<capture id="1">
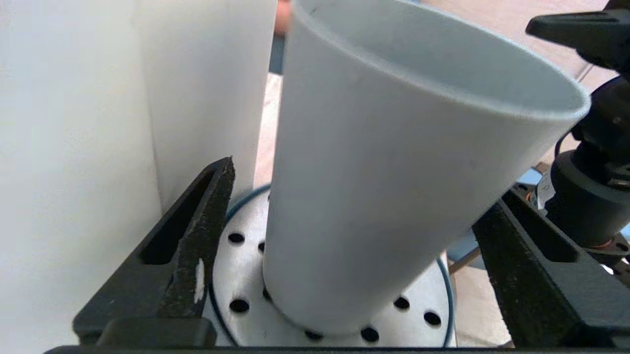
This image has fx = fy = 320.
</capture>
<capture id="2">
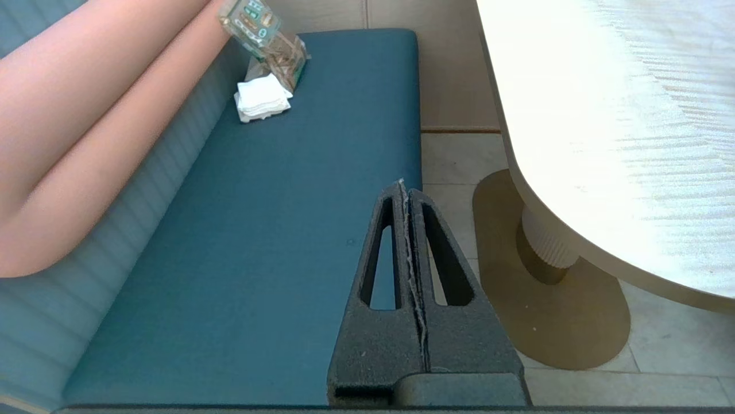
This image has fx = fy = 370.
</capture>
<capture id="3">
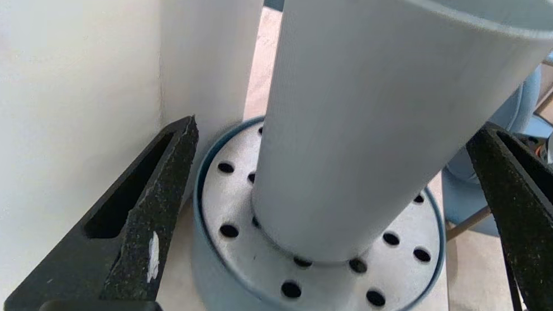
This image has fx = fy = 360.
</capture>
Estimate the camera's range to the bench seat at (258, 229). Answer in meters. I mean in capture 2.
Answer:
roughly 0.741 m
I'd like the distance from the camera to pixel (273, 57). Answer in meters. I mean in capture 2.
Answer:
roughly 1.029 m
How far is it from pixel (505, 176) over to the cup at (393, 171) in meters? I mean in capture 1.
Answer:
roughly 0.027 m
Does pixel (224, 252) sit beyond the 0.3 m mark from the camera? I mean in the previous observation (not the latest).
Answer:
yes
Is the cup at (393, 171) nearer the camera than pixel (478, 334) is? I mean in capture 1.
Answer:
yes
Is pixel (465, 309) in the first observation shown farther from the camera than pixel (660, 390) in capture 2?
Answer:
yes
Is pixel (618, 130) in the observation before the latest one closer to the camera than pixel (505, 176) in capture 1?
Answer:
no
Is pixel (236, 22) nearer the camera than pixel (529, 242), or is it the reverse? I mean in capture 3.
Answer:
pixel (529, 242)
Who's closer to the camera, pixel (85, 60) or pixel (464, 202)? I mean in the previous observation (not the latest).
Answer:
pixel (85, 60)
